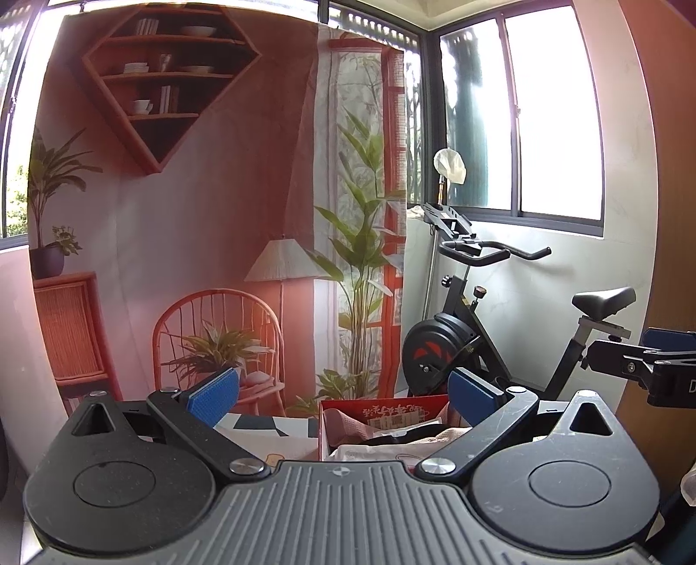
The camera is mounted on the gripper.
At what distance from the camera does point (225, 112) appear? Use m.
0.756

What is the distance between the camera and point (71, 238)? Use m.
0.607

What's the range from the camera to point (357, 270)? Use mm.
1106

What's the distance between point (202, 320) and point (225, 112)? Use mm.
592

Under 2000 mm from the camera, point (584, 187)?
yes

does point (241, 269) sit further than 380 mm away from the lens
yes

